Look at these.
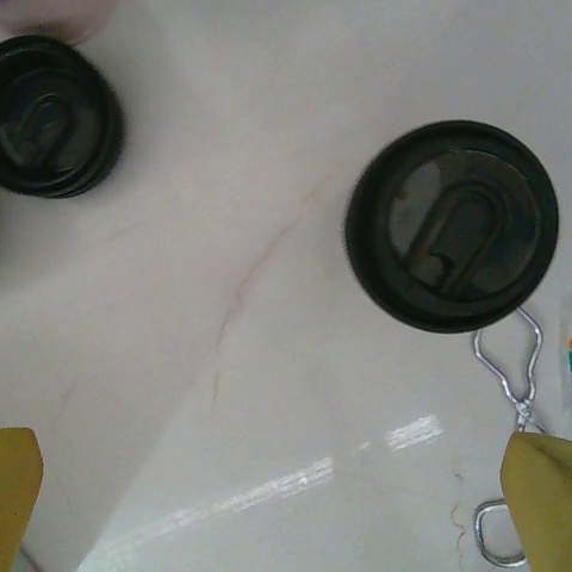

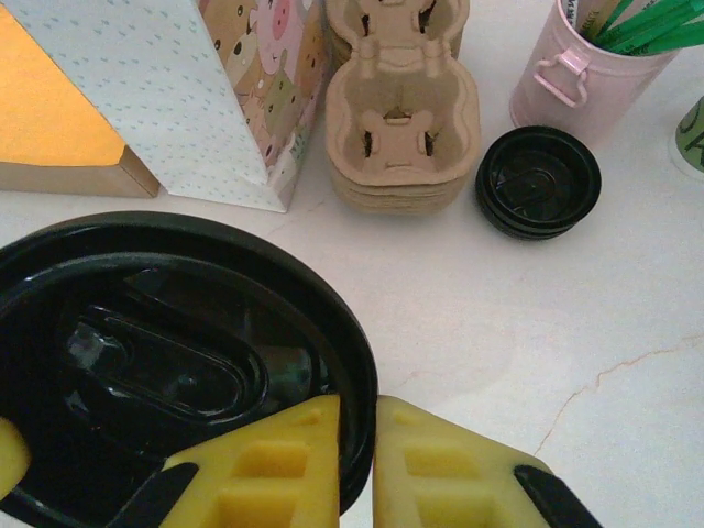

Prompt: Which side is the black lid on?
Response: right

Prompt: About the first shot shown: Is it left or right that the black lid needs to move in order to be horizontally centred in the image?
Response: left

